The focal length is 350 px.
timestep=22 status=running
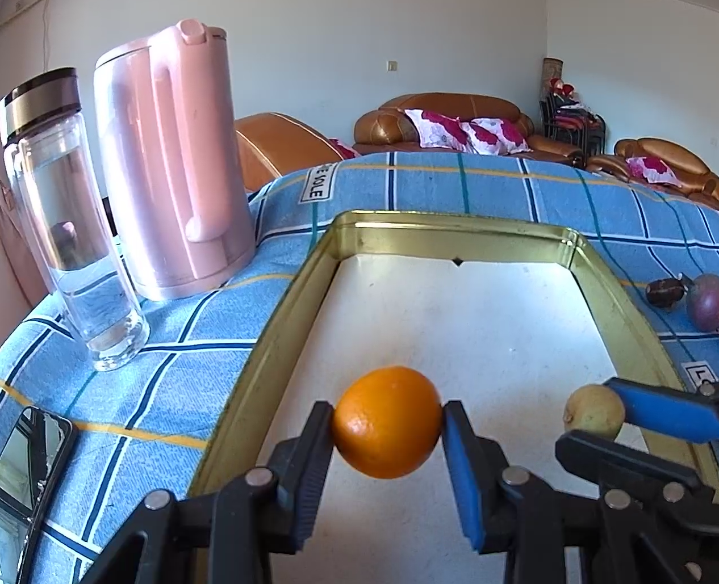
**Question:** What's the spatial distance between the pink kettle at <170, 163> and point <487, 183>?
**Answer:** Just about 30.9 cm.

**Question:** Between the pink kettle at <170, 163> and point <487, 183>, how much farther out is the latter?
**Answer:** Estimated 13.0 cm.

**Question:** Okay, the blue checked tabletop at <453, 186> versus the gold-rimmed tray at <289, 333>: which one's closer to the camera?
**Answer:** The gold-rimmed tray is nearer.

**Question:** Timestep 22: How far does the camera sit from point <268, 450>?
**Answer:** That's 14.5 cm.

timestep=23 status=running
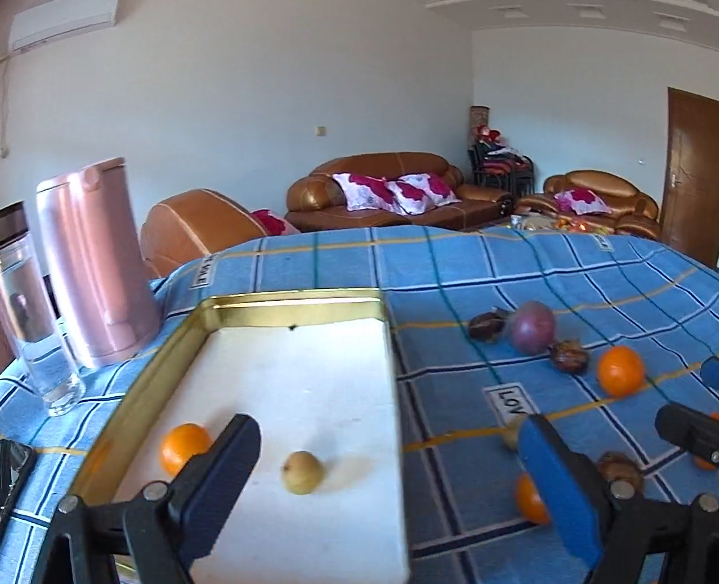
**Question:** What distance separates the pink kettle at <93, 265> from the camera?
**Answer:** Looks like 26.0 cm.

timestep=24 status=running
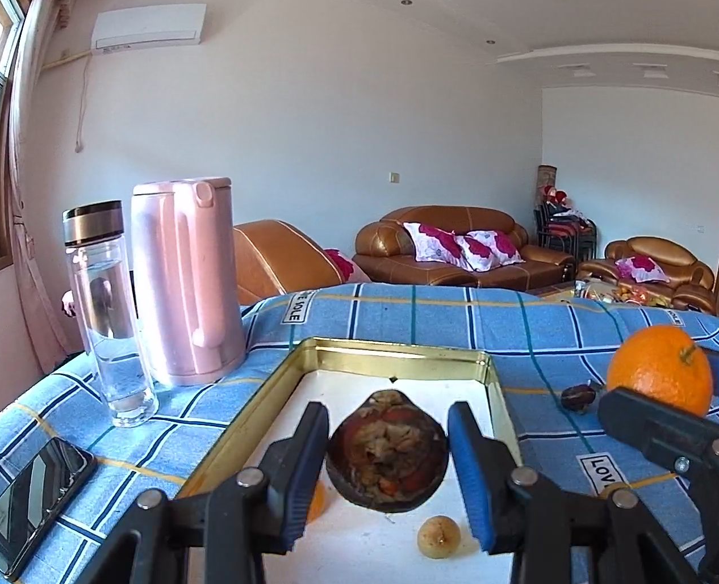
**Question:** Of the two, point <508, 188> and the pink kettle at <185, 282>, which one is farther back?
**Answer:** Looks like point <508, 188>.

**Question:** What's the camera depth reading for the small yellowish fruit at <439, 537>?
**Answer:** I'd say 15.3 cm.

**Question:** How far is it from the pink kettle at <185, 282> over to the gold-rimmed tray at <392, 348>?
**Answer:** 22.6 cm or so.

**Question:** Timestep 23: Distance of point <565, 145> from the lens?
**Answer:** Estimated at 337.1 cm.

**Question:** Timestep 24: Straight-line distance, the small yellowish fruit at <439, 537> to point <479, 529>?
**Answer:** approx 12.0 cm

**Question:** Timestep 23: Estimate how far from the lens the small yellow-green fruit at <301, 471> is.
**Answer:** 18.0 cm or so.

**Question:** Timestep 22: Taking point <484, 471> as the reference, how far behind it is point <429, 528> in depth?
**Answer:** 4.0 cm, approximately.

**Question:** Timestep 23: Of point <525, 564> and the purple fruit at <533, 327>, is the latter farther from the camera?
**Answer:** Yes

